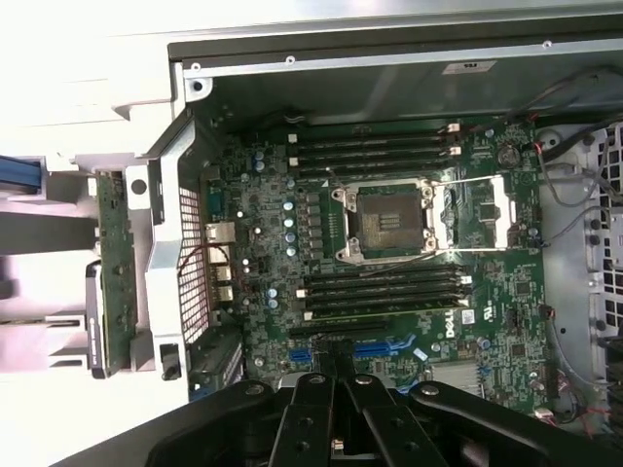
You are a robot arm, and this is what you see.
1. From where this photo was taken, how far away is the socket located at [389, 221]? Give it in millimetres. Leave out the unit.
350
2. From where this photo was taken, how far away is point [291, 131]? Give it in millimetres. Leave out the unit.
338
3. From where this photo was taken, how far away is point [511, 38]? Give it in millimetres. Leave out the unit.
204
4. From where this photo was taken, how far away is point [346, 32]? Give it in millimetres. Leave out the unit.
200
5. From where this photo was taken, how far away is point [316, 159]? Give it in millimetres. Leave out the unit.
345
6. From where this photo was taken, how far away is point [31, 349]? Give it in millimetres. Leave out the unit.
362
